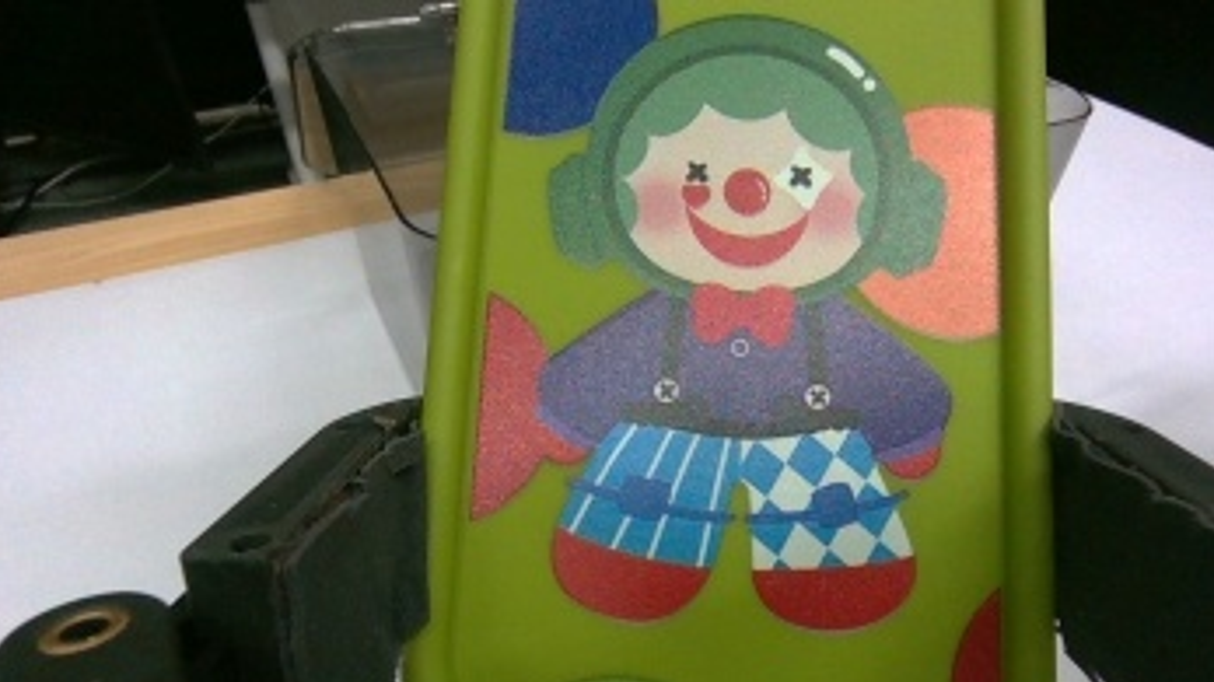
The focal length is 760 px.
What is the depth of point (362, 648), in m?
0.07
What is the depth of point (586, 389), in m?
0.09
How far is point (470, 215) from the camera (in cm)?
9.0
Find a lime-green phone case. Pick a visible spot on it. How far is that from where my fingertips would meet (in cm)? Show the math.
Where the fingertips would meet: pixel (723, 464), depth ≈ 11.2 cm
Lime-green phone case: pixel (739, 400), depth ≈ 8.8 cm
Forward = object depth - fingertip depth = 8.8 - 11.2 = -2.4 cm
Right of the fingertips ≈ 0.0 cm
Down from the fingertips ≈ -0.9 cm
Total distance = √(forward² + right² + down²) = √((-2.4)² + 0.0² + (-0.9)²) = 2.6 cm
